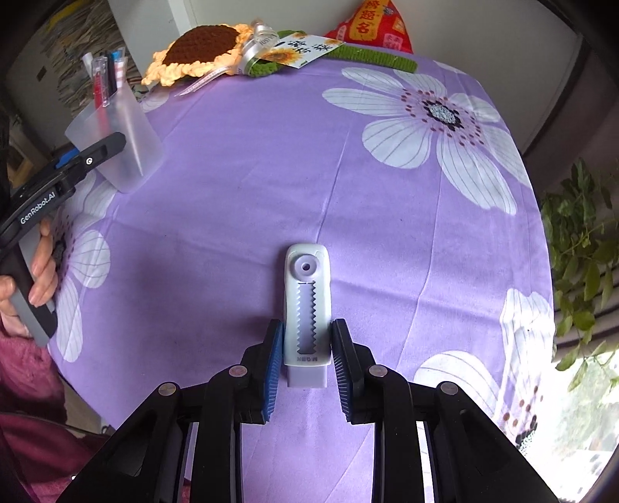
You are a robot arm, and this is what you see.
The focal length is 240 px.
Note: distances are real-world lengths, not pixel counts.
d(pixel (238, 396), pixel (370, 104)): 26.5 cm.
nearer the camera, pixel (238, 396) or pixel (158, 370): Pixel (238, 396).
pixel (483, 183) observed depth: 16.1 cm.
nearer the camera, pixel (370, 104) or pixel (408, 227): Pixel (408, 227).
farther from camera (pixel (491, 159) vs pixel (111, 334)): Pixel (491, 159).
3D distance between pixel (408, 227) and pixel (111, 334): 23.5 cm.
